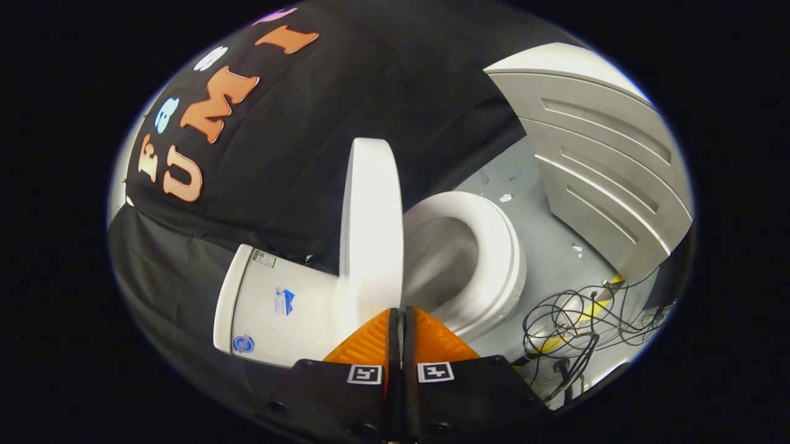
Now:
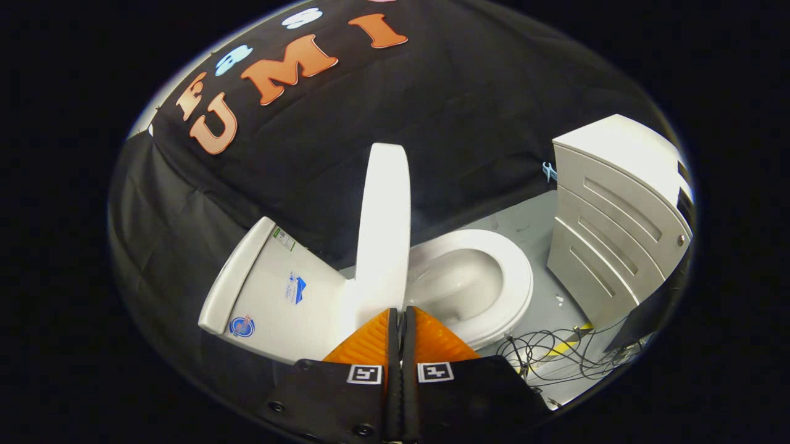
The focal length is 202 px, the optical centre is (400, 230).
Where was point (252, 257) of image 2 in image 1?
[238, 282]
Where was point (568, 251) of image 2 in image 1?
[566, 192]
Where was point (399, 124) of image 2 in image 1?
[344, 111]
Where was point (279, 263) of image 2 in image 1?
[263, 281]
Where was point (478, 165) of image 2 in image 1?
[445, 125]
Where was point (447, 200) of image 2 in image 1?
[428, 169]
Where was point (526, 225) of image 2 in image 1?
[518, 171]
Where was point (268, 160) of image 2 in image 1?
[241, 186]
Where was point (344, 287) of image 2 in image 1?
[337, 287]
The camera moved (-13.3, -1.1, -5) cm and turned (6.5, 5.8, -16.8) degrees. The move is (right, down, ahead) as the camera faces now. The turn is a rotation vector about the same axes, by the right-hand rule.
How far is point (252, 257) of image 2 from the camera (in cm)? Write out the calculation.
Same point in image 1: (238, 282)
Lens distortion: too large to triangulate
Estimated depth ≈ 35.2 cm
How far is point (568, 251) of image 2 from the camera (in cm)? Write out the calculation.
Same point in image 1: (566, 192)
Lens distortion: too large to triangulate
Estimated depth ≈ 45.9 cm
